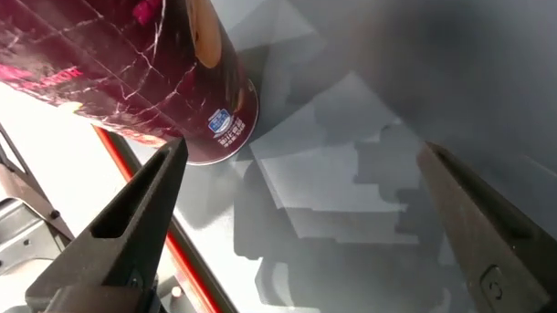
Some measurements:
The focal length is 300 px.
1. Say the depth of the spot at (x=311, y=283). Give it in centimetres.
Maybe 16.4 centimetres.
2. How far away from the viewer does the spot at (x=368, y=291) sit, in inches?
Looks like 6.3 inches.
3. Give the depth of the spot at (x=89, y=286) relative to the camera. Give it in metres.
About 0.062 metres.
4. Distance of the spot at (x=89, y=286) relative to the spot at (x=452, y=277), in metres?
It comes to 0.168 metres.
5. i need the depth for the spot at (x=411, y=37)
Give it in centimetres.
I'd say 19.8 centimetres.
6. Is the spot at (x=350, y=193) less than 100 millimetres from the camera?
no
